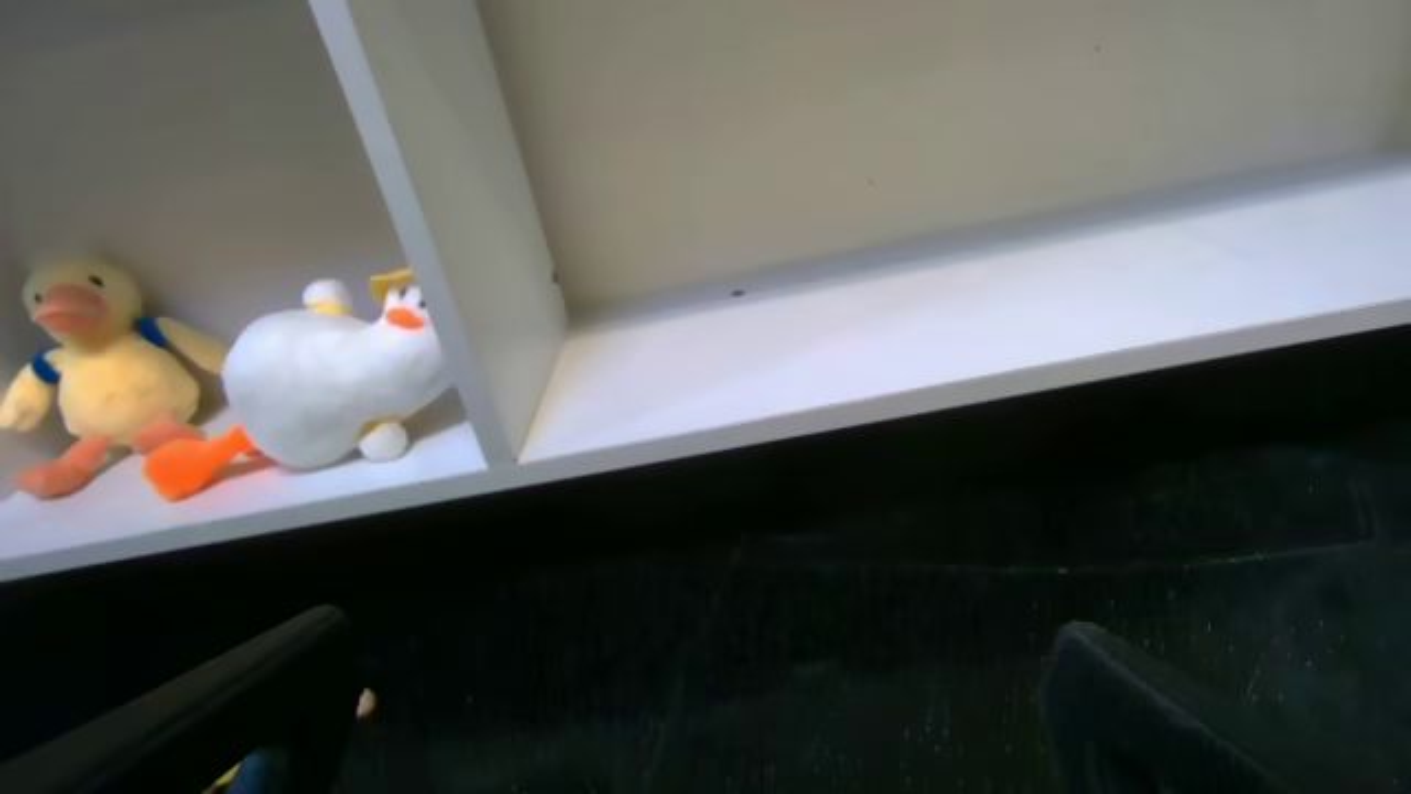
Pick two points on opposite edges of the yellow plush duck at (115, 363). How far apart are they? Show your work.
Real size ≈ 11.8 cm
Opposite edges: (93, 474), (133, 280)
Apparent size = sqrt((133 - 93)^2 + (474 - 280)^2) = 198 px
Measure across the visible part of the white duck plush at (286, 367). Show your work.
Real size ≈ 7.5 cm
Opposite edges: (276, 314), (305, 468)
Apparent size = sqrt((305 - 276)^2 + (468 - 314)^2) = 157 px
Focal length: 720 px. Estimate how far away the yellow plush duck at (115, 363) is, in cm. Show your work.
Depth = focal length * real size / apparent size = 720 * 11.8 / 198 = 42.9 cm
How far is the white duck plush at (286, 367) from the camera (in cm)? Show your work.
Depth = focal length * real size / apparent size = 720 * 7.5 / 157 = 34.4 cm
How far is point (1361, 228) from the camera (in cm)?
36.5
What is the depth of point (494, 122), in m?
0.390
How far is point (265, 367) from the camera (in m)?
0.333
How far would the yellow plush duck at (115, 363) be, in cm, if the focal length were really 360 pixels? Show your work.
Depth = focal length * real size / apparent size = 360 * 11.8 / 198 = 21.5 cm
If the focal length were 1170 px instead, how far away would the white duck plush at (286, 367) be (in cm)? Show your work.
Depth = focal length * real size / apparent size = 1170 * 7.5 / 157 = 55.9 cm
